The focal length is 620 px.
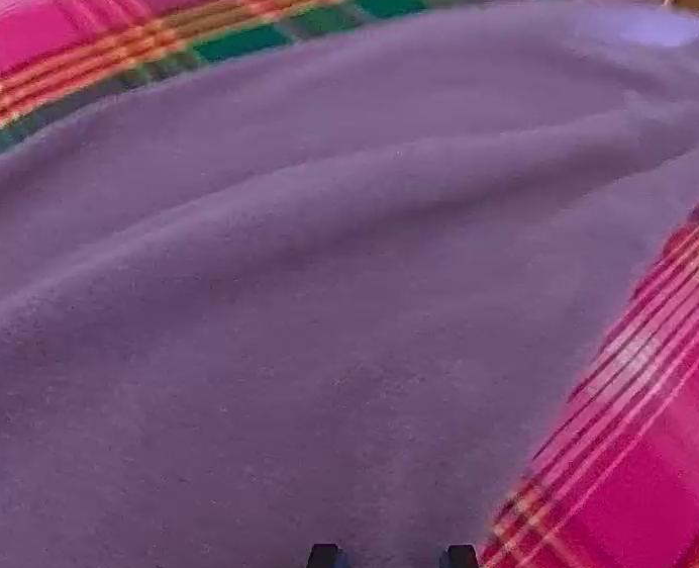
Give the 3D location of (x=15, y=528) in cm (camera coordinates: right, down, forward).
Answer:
(-7.3, 4.8, 11.2)

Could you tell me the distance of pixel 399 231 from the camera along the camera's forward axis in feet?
0.580

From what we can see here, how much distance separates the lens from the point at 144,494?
0.122 metres

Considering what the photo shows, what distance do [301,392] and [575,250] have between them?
0.326ft

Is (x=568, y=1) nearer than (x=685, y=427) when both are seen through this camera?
No

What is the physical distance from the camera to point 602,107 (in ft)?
0.793

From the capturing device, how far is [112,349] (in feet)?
0.464

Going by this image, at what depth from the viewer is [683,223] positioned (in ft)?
0.686

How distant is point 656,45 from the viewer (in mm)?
295

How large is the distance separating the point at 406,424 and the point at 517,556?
0.134ft

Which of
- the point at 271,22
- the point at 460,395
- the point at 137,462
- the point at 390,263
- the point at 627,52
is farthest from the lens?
the point at 627,52

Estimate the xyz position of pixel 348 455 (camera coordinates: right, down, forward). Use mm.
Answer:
(0, 38, 135)

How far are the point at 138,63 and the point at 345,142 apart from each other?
0.276ft

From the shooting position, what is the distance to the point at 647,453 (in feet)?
0.498

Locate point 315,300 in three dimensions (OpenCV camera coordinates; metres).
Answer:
(-0.009, 0.004, 0.160)

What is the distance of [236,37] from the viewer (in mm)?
225

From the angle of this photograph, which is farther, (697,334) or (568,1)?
(568,1)

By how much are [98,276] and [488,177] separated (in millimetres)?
119

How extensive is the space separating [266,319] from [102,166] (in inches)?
2.97

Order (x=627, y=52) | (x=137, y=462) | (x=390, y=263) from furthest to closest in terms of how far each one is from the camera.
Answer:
(x=627, y=52) → (x=390, y=263) → (x=137, y=462)

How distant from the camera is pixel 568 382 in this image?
0.158 m

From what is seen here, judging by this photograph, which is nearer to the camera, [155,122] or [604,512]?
[604,512]
